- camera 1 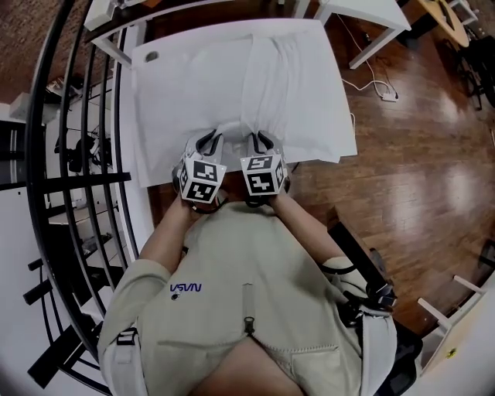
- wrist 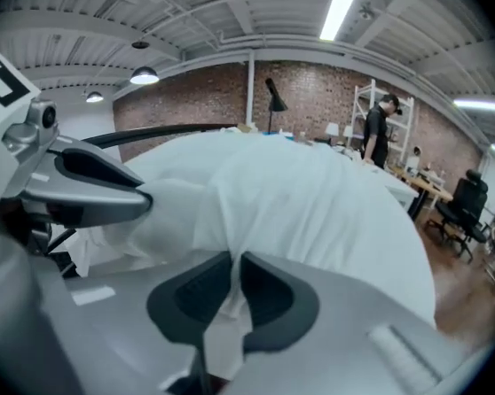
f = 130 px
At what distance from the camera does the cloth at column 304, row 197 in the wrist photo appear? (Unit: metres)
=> Depth: 0.11 m.
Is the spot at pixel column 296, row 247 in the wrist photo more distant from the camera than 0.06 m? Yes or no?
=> yes
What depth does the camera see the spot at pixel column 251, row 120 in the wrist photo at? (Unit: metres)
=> That's 2.63 m.
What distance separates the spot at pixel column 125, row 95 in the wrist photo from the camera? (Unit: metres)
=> Approximately 2.87 m.
